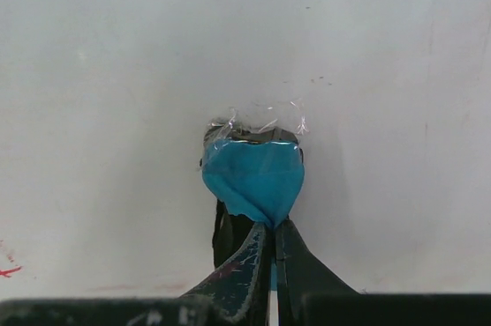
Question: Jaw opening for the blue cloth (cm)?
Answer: Somewhere near 3.3 centimetres.

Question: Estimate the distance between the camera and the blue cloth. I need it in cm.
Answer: Looks like 12.6 centimetres.

